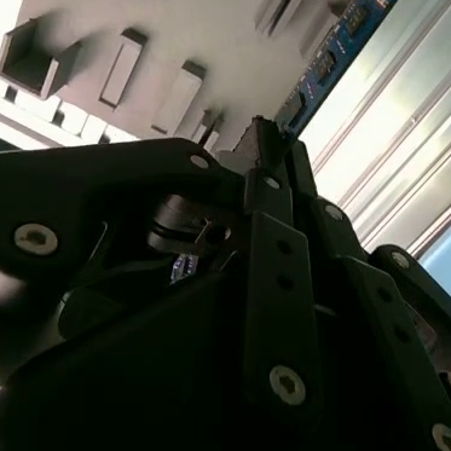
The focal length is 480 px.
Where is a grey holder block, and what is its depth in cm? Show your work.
Position in the image: (35, 71)
Edges: (2, 42), (71, 76)
Size in pixels = sqrt((71 - 2)^2 + (76 - 42)^2) = 77 px
Actual size ≈ 5.0 cm
Distance = focal length * actual size / size in pixels = 480 * 5.0 / 77 = 31.2 cm
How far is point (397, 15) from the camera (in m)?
0.324
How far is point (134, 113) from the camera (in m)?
0.368
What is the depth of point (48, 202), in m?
0.082
